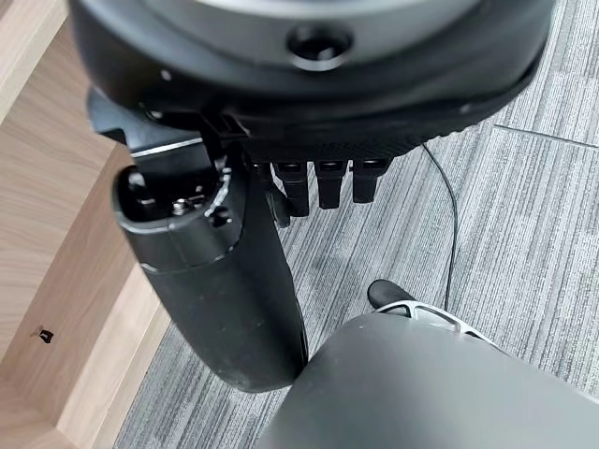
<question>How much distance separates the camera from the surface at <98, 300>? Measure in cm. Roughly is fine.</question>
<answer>46 cm</answer>
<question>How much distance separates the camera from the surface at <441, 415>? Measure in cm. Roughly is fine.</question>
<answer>7 cm</answer>
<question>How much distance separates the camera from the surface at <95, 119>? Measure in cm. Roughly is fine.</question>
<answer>6 cm</answer>
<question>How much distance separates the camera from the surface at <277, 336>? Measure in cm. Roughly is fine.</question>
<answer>9 cm</answer>
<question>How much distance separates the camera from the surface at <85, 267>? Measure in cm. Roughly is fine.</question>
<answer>48 cm</answer>
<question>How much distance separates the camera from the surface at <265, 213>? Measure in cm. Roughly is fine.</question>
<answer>8 cm</answer>
